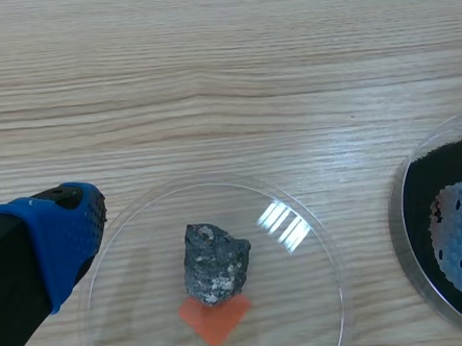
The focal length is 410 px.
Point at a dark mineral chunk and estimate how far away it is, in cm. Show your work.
Location: (215, 256)
Edges: (209, 304), (219, 229)
Size in the image = sqrt((219 - 209)^2 + (304 - 229)^2) = 76 px
Physical size: about 2.6 cm
Depth = focal length * physical size / size in the image = 410 * 2.6 / 76 = 14.0 cm
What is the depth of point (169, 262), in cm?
15.3
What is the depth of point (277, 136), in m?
0.170
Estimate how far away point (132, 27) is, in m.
0.185
